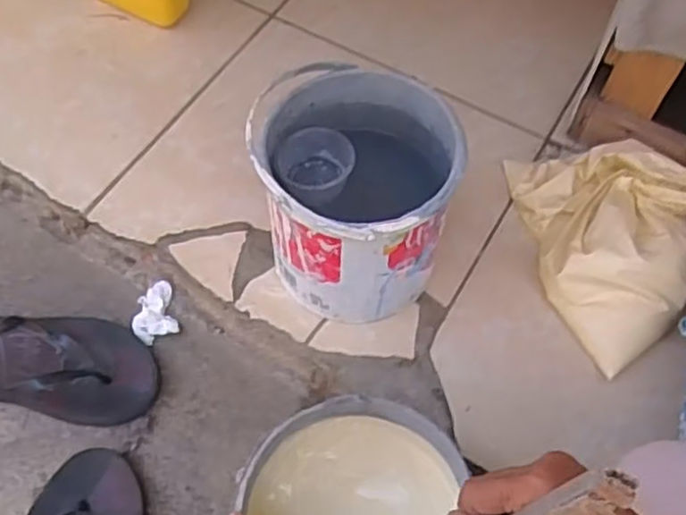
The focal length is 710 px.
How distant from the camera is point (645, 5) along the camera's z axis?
63.8 centimetres

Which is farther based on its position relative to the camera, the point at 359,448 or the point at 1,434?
the point at 1,434

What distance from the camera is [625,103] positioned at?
770 millimetres

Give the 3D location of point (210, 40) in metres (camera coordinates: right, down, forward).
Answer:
(-0.172, -0.280, 0.924)

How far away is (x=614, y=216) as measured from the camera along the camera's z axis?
715 millimetres

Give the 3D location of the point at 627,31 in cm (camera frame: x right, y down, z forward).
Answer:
(26.6, -21.1, 66.6)

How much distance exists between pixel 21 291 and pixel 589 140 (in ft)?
2.17

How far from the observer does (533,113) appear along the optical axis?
0.86m

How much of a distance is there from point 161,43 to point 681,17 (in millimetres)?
606

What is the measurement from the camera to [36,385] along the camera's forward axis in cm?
69.6

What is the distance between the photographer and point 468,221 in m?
0.78

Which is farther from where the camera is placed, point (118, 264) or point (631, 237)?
point (118, 264)

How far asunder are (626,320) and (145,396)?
0.49 meters

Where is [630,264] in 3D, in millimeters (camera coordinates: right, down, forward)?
(277, 6, 688)

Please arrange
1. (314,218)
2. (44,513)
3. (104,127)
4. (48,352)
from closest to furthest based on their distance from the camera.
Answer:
(314,218) → (44,513) → (48,352) → (104,127)

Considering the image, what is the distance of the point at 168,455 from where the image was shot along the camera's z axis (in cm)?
70.9

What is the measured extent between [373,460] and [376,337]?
0.15 metres

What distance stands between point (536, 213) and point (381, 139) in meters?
0.19

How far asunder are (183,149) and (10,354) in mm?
290

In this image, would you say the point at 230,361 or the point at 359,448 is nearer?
the point at 359,448

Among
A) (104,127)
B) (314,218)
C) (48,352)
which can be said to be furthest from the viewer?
(104,127)

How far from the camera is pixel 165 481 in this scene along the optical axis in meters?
0.70

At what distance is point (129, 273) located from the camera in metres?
0.81
